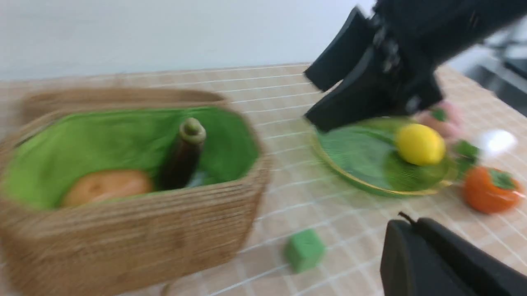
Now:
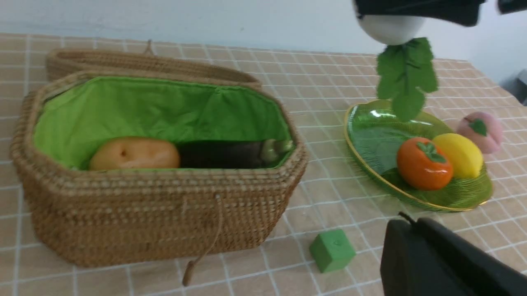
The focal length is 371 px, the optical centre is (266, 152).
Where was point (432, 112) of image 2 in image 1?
hidden
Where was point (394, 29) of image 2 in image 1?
moved
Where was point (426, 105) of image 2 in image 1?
hidden
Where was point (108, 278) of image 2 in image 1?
out of view
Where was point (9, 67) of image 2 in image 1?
out of view
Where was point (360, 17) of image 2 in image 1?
moved
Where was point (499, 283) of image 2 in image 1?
on the gripper
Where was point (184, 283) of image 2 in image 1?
out of view
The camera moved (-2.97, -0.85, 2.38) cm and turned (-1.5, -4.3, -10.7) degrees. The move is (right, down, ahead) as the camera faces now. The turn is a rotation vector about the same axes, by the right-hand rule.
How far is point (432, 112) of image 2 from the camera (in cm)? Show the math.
Match in image 1: hidden, so can't triangulate
Depth ≈ 79.6 cm
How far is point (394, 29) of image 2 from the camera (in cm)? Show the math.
Match in image 1: it moved, so can't triangulate
Depth ≈ 27.3 cm
